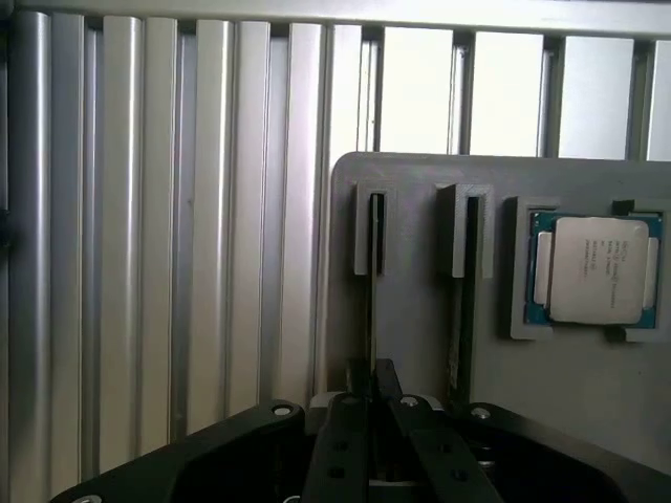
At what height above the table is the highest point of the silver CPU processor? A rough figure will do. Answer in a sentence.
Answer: It reaches 0.02 m.
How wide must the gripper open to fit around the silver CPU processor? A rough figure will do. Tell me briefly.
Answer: 0.05 m, roughly.
